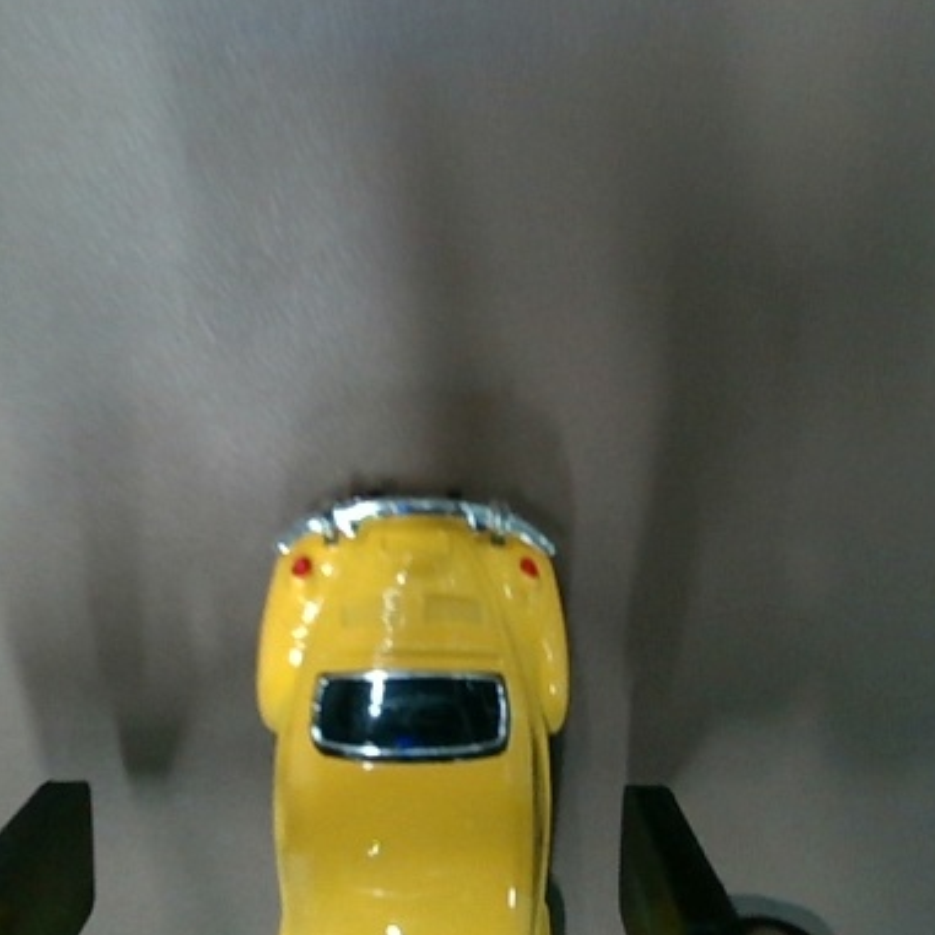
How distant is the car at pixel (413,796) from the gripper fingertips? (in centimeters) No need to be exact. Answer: 5 centimeters
